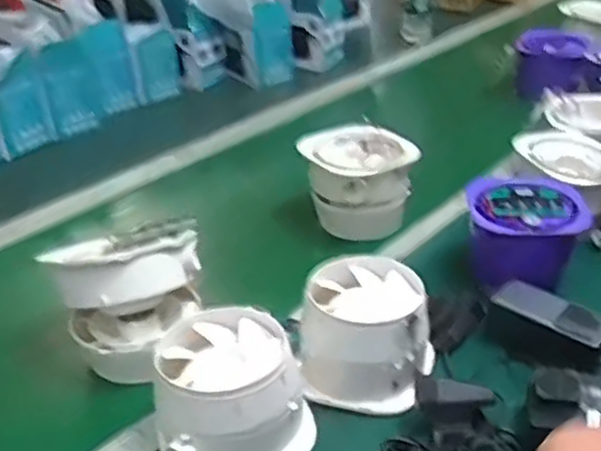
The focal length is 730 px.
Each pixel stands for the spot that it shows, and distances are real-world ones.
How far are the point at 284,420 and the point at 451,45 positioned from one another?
1218mm

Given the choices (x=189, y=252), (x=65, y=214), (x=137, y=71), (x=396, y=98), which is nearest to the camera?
(x=189, y=252)

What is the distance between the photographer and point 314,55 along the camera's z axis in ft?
4.877

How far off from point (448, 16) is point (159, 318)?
4.611 feet

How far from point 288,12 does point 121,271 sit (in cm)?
82.9

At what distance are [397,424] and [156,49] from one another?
0.906 meters

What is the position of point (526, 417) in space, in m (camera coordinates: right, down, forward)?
(0.200, 0.168, 0.603)

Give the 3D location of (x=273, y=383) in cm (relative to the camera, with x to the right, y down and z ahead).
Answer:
(-2.1, 13.6, 61.9)

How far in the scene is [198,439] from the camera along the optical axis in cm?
62.1

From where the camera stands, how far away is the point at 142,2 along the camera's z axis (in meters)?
1.297

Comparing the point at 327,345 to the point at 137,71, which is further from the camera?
the point at 137,71

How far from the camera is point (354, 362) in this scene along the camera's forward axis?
2.221 ft

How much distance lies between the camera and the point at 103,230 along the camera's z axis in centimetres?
134.6

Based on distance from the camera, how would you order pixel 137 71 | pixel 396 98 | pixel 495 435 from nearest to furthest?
pixel 495 435 < pixel 137 71 < pixel 396 98

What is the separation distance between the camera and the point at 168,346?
66.2cm

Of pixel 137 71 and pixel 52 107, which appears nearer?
pixel 52 107

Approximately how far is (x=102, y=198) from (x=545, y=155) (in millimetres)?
621

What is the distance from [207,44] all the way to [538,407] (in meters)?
0.989

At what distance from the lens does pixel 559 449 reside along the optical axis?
0.824 feet

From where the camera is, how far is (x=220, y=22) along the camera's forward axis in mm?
1374

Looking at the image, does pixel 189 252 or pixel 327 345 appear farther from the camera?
pixel 189 252

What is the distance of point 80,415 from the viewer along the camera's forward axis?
83.0cm

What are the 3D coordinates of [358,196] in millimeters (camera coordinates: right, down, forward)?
(77, -35, 916)
